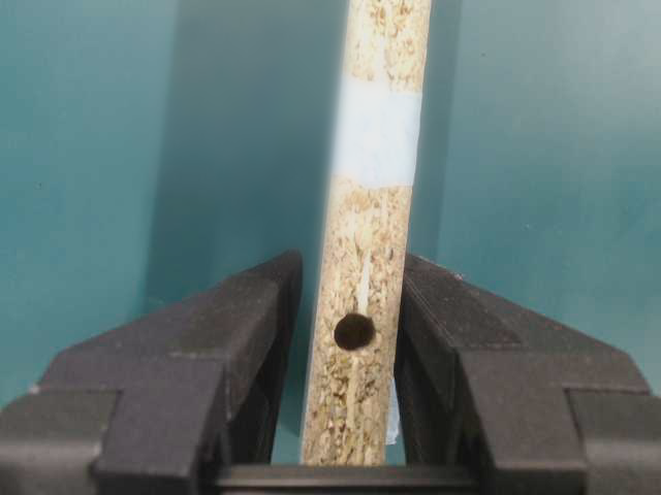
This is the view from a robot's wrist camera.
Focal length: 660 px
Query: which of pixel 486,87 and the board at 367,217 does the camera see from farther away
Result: pixel 486,87
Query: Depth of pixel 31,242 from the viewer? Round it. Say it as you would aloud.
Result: sixteen centimetres
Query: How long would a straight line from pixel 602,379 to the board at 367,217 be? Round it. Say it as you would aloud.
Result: six centimetres
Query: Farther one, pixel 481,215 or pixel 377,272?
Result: pixel 481,215
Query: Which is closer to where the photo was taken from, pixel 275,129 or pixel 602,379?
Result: pixel 602,379
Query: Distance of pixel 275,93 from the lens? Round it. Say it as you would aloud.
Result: sixteen centimetres
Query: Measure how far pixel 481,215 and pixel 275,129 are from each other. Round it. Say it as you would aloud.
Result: five centimetres
